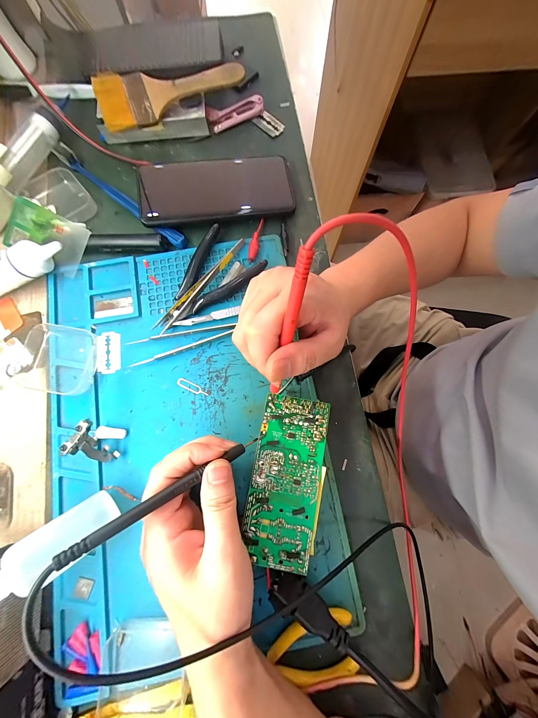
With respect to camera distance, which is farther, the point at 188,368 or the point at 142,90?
the point at 142,90

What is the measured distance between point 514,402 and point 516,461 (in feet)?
0.185

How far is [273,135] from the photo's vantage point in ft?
1.017

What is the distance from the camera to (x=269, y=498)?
19.6 centimetres

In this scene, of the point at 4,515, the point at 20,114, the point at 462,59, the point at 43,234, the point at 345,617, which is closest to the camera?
the point at 345,617

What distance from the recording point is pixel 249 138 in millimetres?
311

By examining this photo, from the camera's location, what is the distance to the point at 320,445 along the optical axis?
20.4 cm

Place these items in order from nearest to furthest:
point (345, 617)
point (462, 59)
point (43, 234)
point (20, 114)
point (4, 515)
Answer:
1. point (345, 617)
2. point (4, 515)
3. point (43, 234)
4. point (20, 114)
5. point (462, 59)

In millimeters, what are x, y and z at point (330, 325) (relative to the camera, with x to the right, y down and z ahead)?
(45, -24, 173)

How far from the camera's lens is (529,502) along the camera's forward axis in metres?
0.200

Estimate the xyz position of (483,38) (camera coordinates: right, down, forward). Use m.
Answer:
(0.415, -0.617, 0.478)

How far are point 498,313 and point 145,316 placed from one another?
30.44 inches

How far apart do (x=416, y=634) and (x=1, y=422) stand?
1.372ft

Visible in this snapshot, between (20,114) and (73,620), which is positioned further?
(20,114)

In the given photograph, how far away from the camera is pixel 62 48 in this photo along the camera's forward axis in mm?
335

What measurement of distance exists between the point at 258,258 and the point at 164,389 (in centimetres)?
17.0

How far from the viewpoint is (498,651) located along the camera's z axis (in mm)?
736

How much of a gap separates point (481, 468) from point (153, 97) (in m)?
0.539

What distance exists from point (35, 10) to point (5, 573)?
0.594 metres

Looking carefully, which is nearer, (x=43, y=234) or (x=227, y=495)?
(x=227, y=495)

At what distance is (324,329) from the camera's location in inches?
6.90

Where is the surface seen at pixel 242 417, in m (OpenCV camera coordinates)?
(-0.025, 0.058, 0.235)

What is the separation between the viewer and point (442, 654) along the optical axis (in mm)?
791
